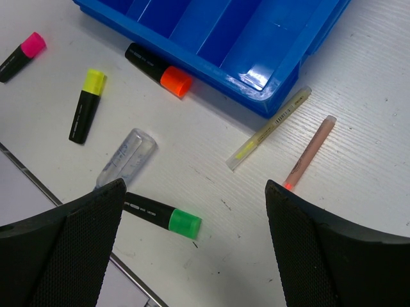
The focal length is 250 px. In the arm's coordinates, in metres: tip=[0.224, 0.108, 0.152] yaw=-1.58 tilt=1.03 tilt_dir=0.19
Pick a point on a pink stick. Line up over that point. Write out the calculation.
Pink stick: pixel (309, 152)
Where the gripper would land: (238, 185)
Gap right in the picture ≈ 0.076 m
Gap up in the picture ≈ 0.034 m
Picture right, in the arm's axes = (cos(yaw), sin(yaw)) = (cos(-1.58), sin(-1.58)) = (-0.009, -1.000)
Picture up, in the arm's axes = (-sin(yaw), cos(yaw)) = (1.000, -0.009)
Move = gap right × picture right + gap up × picture up = 0.076 × (-0.009, -1.000) + 0.034 × (1.000, -0.009) = (0.033, -0.076) m
New position = tip + move = (0.224, 0.108) + (0.033, -0.076) = (0.257, 0.032) m
Length of the move = √(0.033² + (-0.076)²) = 0.083 m
Lined up before moving (within 0.02 m)? 0.083 ≥ 0.02, so no
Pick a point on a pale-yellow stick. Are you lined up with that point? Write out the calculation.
Pale-yellow stick: pixel (269, 128)
Where the gripper would land: (238, 185)
Gap right in the picture ≈ 0.035 m
Gap up in the picture ≈ 0.061 m
Picture right, in the arm's axes = (cos(yaw), sin(yaw)) = (cos(-1.58), sin(-1.58)) = (-0.009, -1.000)
Picture up, in the arm's axes = (-sin(yaw), cos(yaw)) = (1.000, -0.009)
Move = gap right × picture right + gap up × picture up = 0.035 × (-0.009, -1.000) + 0.061 × (1.000, -0.009) = (0.061, -0.036) m
New position = tip + move = (0.224, 0.108) + (0.061, -0.036) = (0.285, 0.072) m
Length of the move = √(0.061² + (-0.036)²) = 0.071 m
Lined up (within 0.02 m)? 0.071 ≥ 0.02, so no
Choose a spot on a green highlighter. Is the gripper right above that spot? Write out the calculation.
Green highlighter: pixel (163, 216)
Where the gripper would land: (238, 185)
Gap right in the picture ≈ -0.086 m
Gap up in the picture ≈ -0.037 m
Picture right, in the arm's axes = (cos(yaw), sin(yaw)) = (cos(-1.58), sin(-1.58)) = (-0.009, -1.000)
Picture up, in the arm's axes = (-sin(yaw), cos(yaw)) = (1.000, -0.009)
Move = gap right × picture right + gap up × picture up = -0.086 × (-0.009, -1.000) + (-0.037) × (1.000, -0.009) = (-0.036, 0.086) m
New position = tip + move = (0.224, 0.108) + (-0.036, 0.086) = (0.188, 0.194) m
Length of the move = √((-0.036)² + 0.086²) = 0.093 m
Lined up (within 0.02 m)? 0.093 ≥ 0.02, so no
